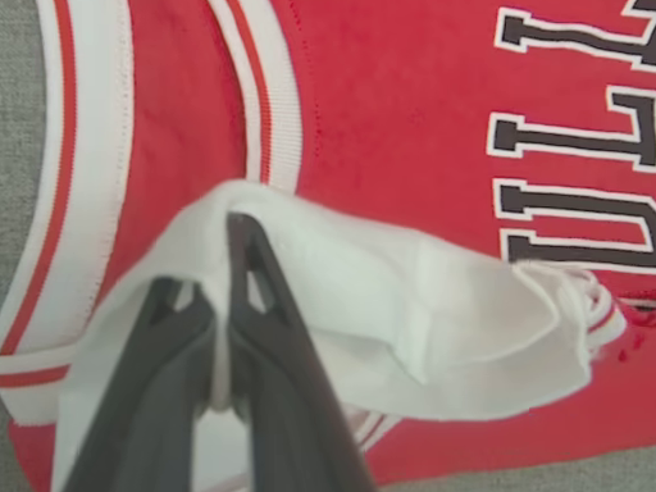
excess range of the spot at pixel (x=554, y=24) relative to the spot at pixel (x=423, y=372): 6.8 centimeters
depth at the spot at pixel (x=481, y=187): 19.9 centimeters
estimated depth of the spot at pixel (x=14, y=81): 14.9 centimeters
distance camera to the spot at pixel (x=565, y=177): 20.8 centimeters
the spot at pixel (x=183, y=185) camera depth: 16.4 centimeters
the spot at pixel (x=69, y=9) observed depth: 15.3 centimeters
